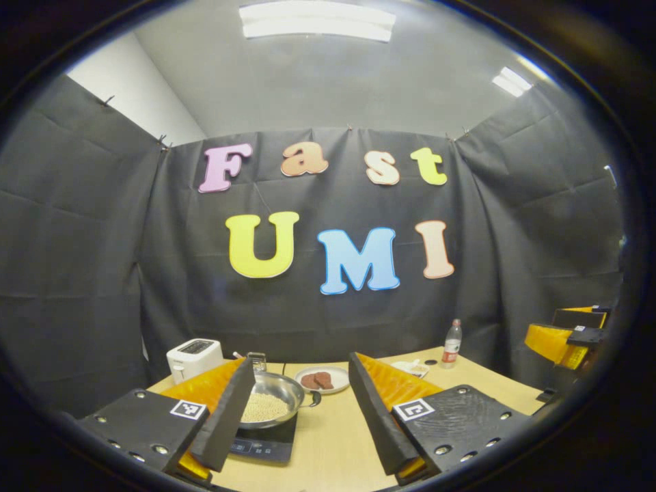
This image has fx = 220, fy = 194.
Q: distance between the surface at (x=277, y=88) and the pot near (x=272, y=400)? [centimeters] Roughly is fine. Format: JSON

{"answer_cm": 288}

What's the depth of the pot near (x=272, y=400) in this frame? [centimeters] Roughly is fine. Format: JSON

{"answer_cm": 46}

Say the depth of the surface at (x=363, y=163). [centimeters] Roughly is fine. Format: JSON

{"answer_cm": 113}

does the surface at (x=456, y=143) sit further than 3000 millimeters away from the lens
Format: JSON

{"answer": false}

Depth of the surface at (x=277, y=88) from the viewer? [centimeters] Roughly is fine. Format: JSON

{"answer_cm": 180}

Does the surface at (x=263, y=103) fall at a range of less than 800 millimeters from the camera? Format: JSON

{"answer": false}

